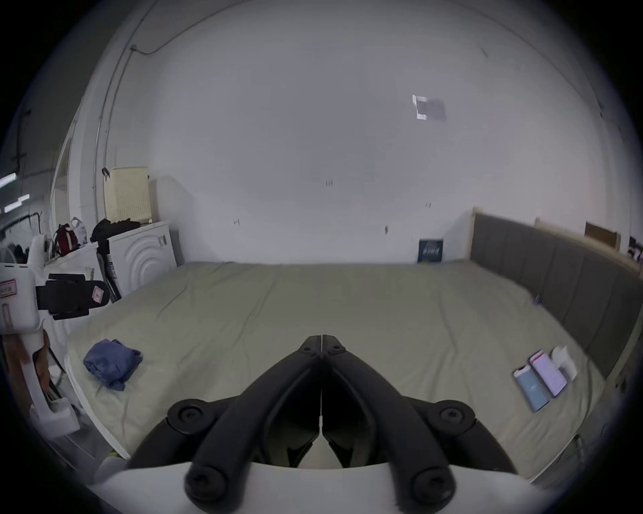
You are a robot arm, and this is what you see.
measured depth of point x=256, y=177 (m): 1.109
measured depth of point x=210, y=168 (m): 1.117
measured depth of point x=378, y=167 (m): 1.015
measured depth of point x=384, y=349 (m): 0.460
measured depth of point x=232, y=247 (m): 1.255
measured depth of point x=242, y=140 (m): 1.046
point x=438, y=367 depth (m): 0.366
